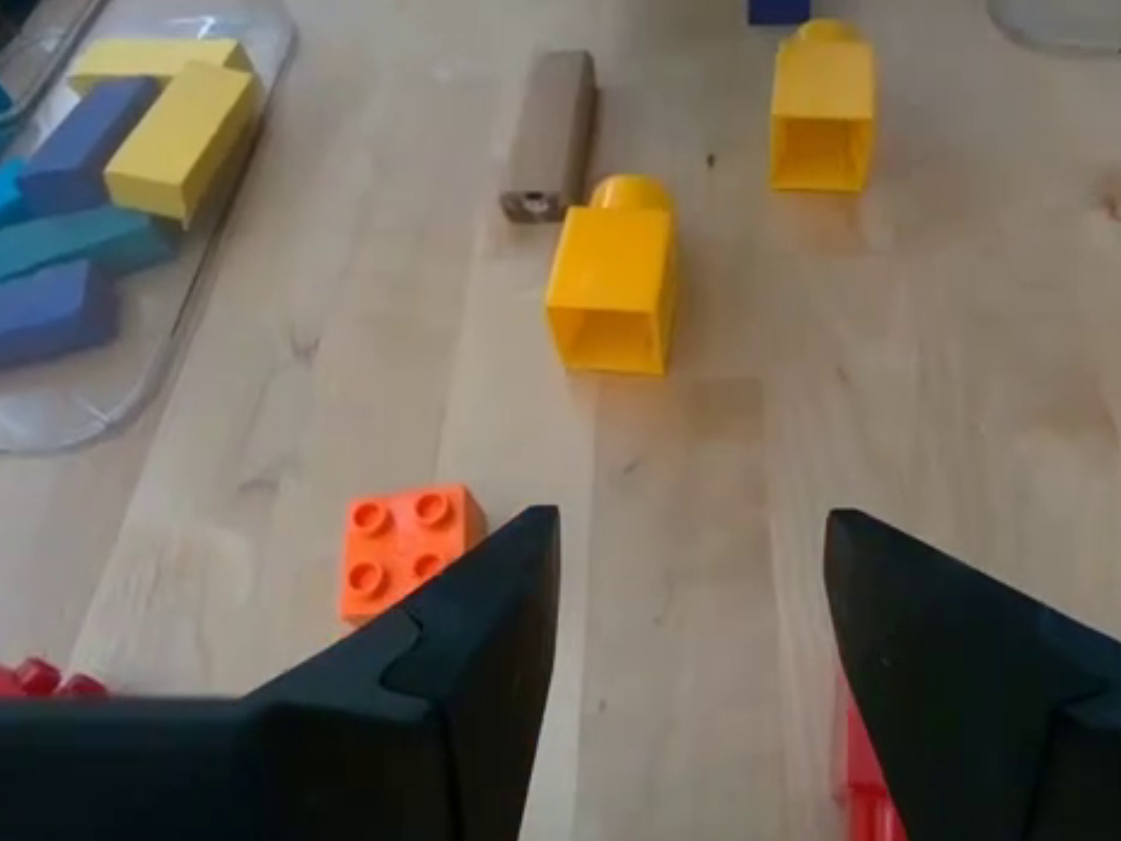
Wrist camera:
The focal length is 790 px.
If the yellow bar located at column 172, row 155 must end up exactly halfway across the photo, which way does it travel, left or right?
right

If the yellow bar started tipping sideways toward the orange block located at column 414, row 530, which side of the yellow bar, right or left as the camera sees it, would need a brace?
right

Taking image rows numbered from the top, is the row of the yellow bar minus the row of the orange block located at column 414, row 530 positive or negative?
negative

